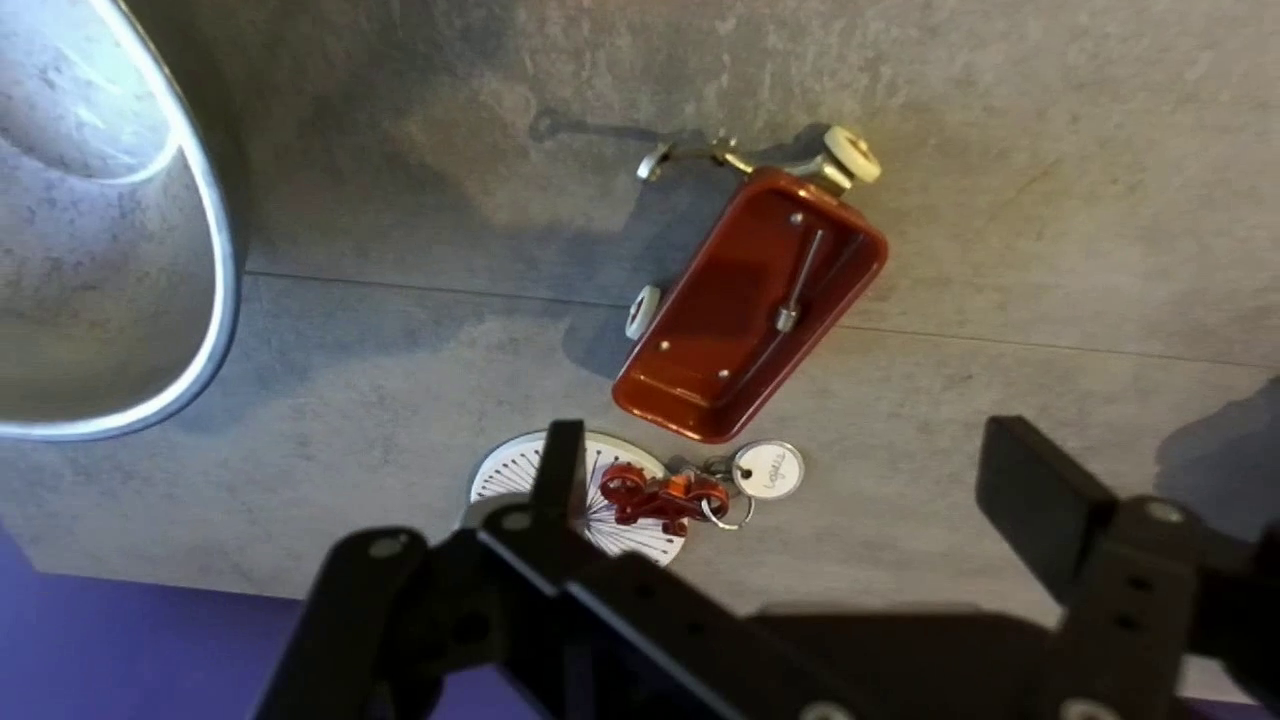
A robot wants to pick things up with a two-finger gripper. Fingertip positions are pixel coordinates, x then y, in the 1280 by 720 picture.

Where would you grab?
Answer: [[622, 237], [846, 326]]

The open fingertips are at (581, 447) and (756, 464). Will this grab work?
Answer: No

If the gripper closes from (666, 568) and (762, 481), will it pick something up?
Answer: No

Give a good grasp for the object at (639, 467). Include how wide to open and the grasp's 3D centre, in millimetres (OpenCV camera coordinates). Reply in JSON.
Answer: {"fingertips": [[581, 488], [748, 503]], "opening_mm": 77, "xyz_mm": [9, 61, 340]}

